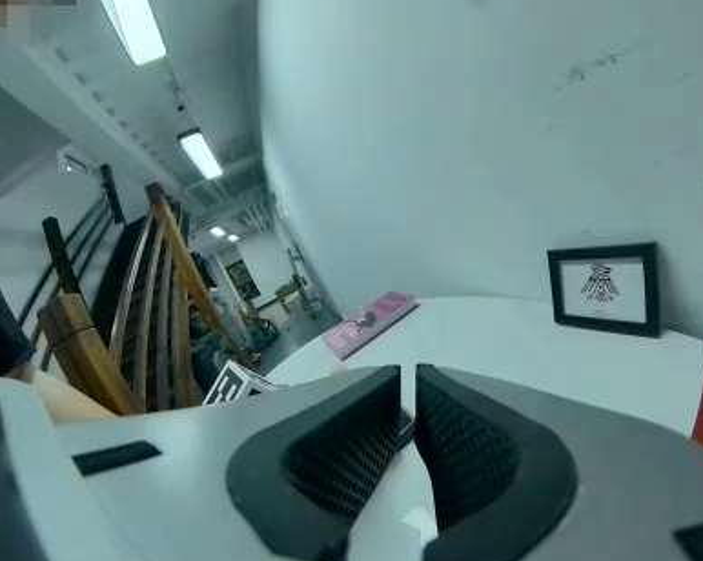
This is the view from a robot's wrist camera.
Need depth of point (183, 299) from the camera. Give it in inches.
100.7in
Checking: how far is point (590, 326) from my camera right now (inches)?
11.4in
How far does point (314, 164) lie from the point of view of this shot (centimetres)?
126.5cm
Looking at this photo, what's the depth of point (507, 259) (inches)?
17.3in
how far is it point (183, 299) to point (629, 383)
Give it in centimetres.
303.1cm
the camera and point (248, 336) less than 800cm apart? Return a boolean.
true
